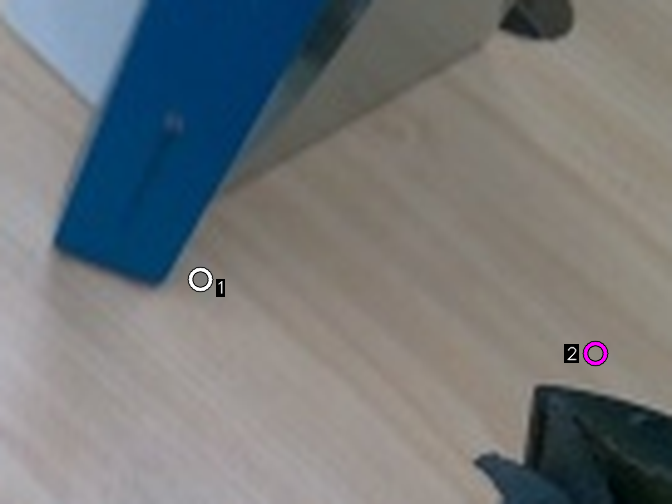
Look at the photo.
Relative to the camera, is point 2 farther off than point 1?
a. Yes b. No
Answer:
a. Yes
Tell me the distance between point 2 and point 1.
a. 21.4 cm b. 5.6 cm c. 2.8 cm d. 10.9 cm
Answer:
d. 10.9 cm
